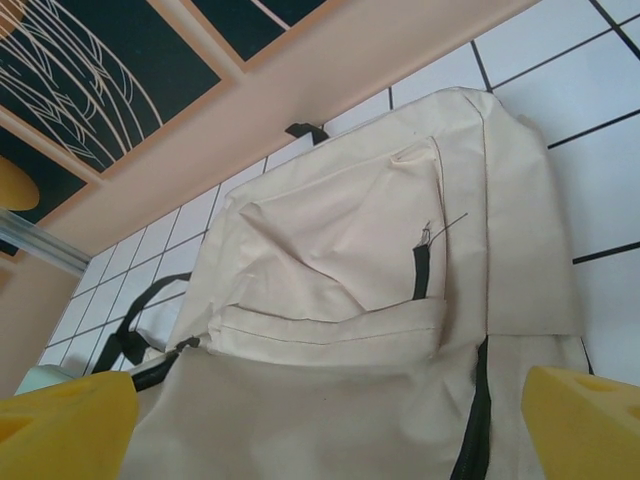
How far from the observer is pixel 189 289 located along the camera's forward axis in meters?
0.467

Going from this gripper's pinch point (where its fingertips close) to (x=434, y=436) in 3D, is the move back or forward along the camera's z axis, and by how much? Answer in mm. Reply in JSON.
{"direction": "forward", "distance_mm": 121}

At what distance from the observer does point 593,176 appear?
260 millimetres

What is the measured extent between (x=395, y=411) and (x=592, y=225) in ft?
0.549

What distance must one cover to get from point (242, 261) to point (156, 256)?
265 millimetres

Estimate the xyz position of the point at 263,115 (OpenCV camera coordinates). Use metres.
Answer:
(-0.080, -0.184, 0.564)

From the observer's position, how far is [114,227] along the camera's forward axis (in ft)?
2.591

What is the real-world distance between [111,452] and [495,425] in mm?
184

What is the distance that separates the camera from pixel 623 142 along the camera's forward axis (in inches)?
10.26

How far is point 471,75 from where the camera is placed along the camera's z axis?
39.4 cm

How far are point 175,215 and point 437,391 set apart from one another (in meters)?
0.560

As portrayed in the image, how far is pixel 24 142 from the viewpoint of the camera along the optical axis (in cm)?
63.2

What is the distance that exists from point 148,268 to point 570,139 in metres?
0.572

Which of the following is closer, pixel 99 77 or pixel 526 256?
pixel 526 256

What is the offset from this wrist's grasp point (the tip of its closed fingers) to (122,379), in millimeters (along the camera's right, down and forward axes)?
(-47, -4, -4)

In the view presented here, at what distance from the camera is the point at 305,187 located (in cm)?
41.0

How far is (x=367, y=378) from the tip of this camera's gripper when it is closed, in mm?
180

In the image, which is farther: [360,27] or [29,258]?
[29,258]

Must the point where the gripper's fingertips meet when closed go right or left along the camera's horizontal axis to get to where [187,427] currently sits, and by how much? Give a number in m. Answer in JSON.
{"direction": "left", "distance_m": 0.093}

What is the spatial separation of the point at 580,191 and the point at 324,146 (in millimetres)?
228

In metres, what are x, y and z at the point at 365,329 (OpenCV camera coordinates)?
(0.032, 0.059, 0.274)

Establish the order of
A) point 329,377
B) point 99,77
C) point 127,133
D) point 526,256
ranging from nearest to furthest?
point 526,256
point 329,377
point 99,77
point 127,133

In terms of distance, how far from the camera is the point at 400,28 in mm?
457

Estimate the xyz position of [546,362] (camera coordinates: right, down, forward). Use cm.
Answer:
(11.9, 6.2, 20.6)

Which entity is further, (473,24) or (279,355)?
(473,24)

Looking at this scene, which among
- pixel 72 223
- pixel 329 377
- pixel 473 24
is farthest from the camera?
pixel 72 223

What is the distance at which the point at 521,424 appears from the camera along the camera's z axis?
19.5 centimetres
